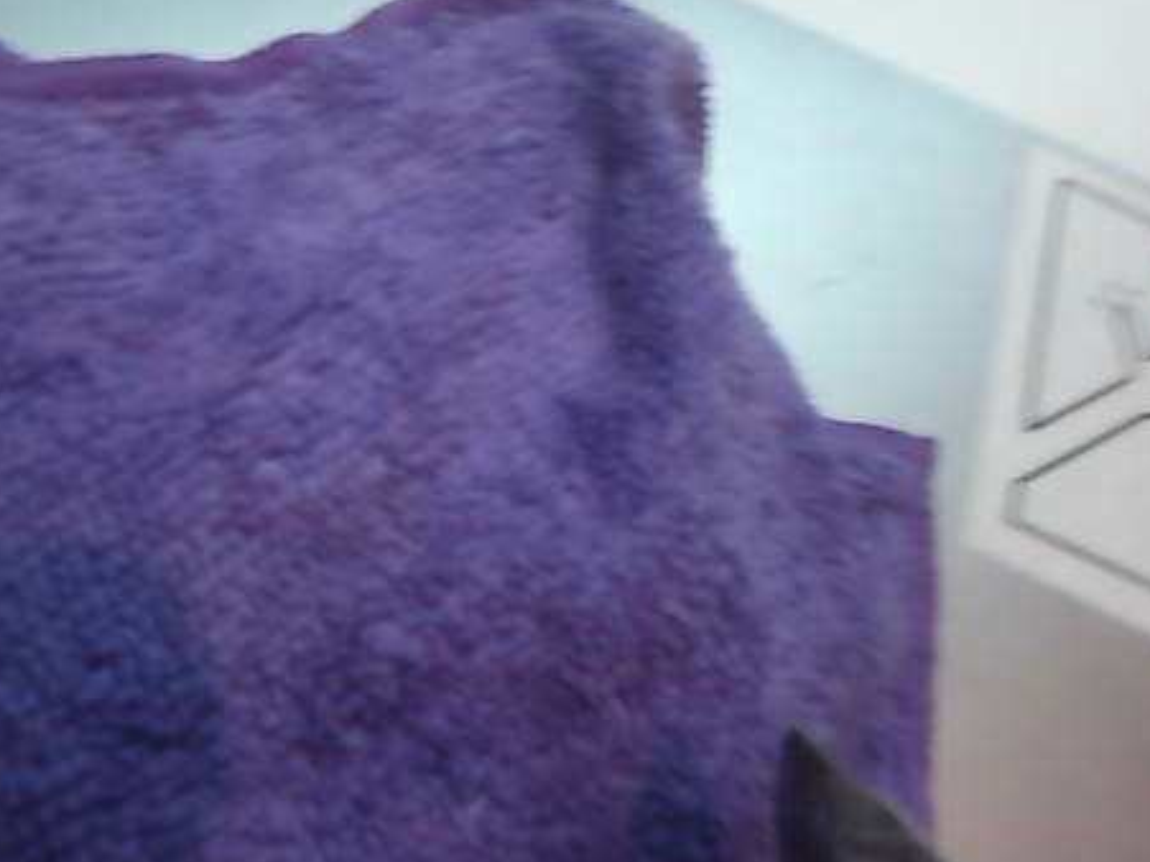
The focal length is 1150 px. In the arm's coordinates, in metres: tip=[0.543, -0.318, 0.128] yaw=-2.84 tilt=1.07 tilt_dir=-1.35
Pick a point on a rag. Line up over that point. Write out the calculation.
Rag: at (304, 518)
Going straight down, the gripper lands at: (310, 793)
Error right in the image ≈ -0.002 m
Error up in the image ≈ 0.025 m
Image right, in the arm's axes = (cos(yaw), sin(yaw)) = (cos(-2.84), sin(-2.84)) = (-0.955, -0.297)
Image up, in the arm's axes = (-sin(yaw), cos(yaw)) = (0.297, -0.955)
Move = error right × image right + error up × image up = -0.002 × (-0.955, -0.297) + 0.025 × (0.297, -0.955) = (0.009, -0.023) m
Goal = tip + move = (0.543, -0.318) + (0.009, -0.023) = (0.552, -0.341) m
Distance to move = √(0.009² + (-0.023)²) = 0.025 m
Already lined up (within 0.02 m)? 0.025 ≥ 0.02, so no
